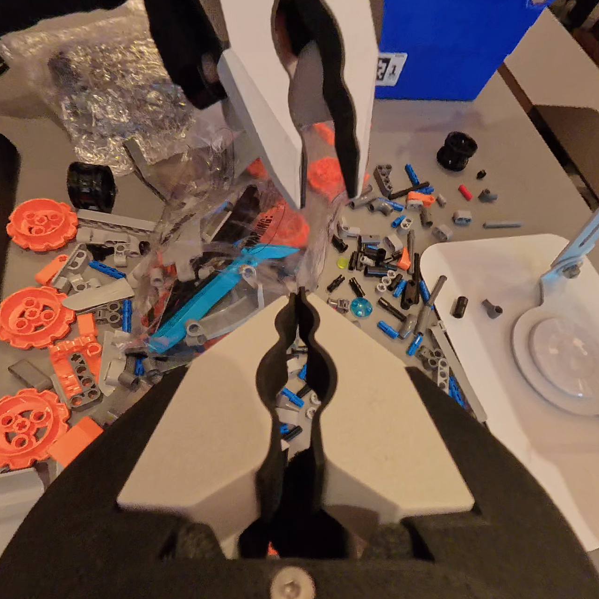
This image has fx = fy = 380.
1. How far is point (420, 156) to the blue bin at (455, 38)? Tell me briefly.
About 10.4 cm.
2. How far is the blue bin at (455, 38) from me, looking through this camera? Tell me briefly.
Estimated at 36.8 cm.
3. Distance of point (397, 60) from the lens? Tell me briefly.
Roughly 37.6 cm.
4. Which one's nearer, point (374, 150) or point (583, 406)? Tell me briefly.
Point (583, 406) is closer.
5. What's the depth to point (236, 548)? Tell me briefly.
It's 17.6 cm away.
